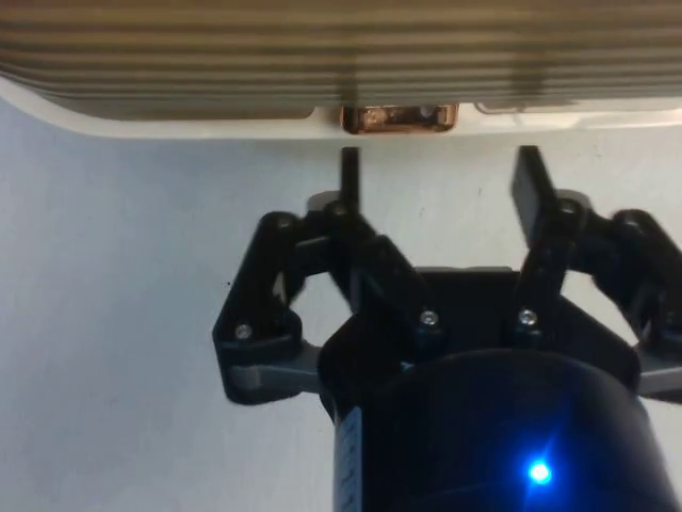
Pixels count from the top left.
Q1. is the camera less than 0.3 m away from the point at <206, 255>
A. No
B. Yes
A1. A.

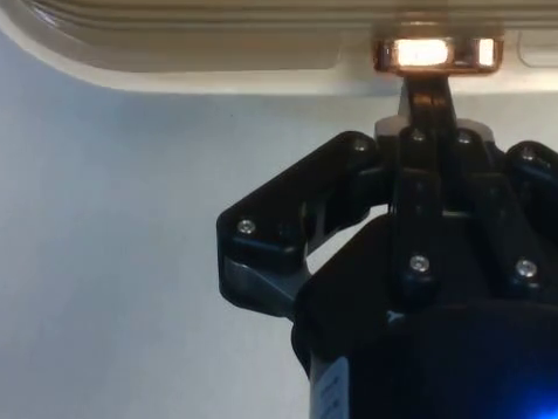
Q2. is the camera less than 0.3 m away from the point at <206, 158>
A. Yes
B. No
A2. B.

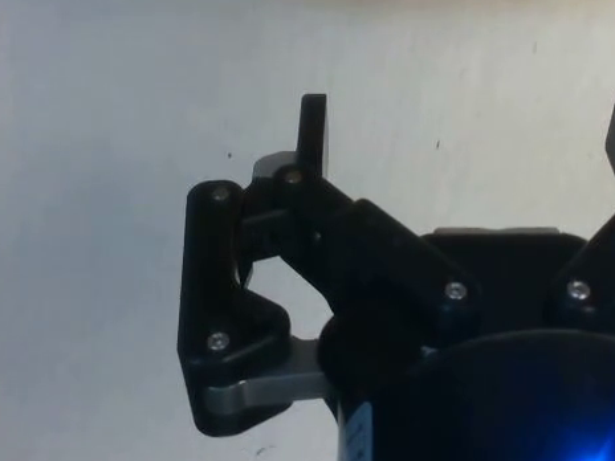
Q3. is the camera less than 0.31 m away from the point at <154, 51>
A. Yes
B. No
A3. B.

